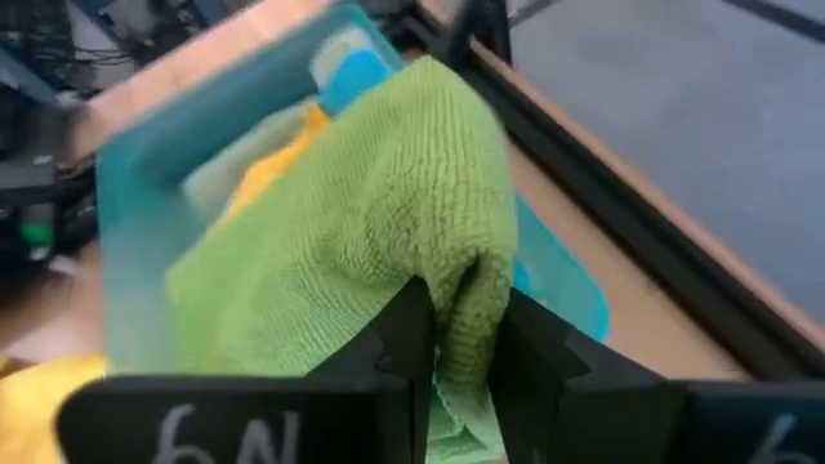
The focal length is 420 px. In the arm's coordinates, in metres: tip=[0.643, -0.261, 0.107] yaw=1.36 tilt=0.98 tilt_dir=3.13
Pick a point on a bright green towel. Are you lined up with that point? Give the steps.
Bright green towel: pixel (374, 221)
Going straight down, the gripper lands at: (449, 301)
Gap right in the image ≈ -0.018 m
Gap up in the image ≈ 0.022 m
Image right, in the arm's axes = (cos(yaw), sin(yaw)) = (cos(1.36), sin(1.36)) = (0.209, 0.978)
Image up, in the arm's axes = (-sin(yaw), cos(yaw)) = (-0.978, 0.209)
Move = gap right × image right + gap up × image up = -0.018 × (0.209, 0.978) + 0.022 × (-0.978, 0.209) = (-0.025, -0.013) m
Target = tip + move = (0.643, -0.261) + (-0.025, -0.013) = (0.618, -0.274) m
Length of the move = √((-0.025)² + (-0.013)²) = 0.028 m
Lined up (within 0.02 m)? 0.028 ≥ 0.02, so no
